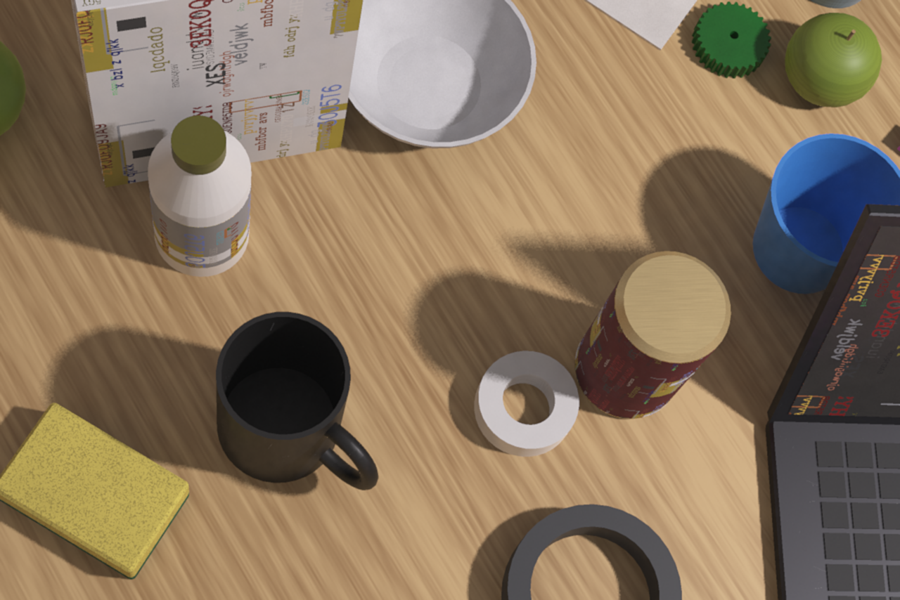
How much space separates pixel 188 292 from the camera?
3.341 ft

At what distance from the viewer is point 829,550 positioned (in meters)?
1.00

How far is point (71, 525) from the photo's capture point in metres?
0.94

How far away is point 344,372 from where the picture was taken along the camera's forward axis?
913 mm

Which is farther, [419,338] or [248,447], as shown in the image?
[419,338]

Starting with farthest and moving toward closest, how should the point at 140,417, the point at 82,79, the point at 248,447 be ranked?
the point at 82,79 → the point at 140,417 → the point at 248,447

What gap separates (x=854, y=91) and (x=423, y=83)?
0.28 metres

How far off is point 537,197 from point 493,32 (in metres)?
0.11

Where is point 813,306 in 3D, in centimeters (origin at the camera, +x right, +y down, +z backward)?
(23.3, 0.4, -106.8)

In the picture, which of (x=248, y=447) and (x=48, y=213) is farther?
(x=48, y=213)

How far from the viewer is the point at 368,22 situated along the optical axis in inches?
42.21

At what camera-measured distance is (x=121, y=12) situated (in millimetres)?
841

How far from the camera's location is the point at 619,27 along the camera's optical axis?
1120 mm

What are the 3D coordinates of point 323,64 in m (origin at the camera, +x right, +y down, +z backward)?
(-0.072, -0.134, -0.950)

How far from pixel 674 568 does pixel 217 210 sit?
0.34 m

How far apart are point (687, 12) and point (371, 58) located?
22.1cm

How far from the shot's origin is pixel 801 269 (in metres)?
1.02
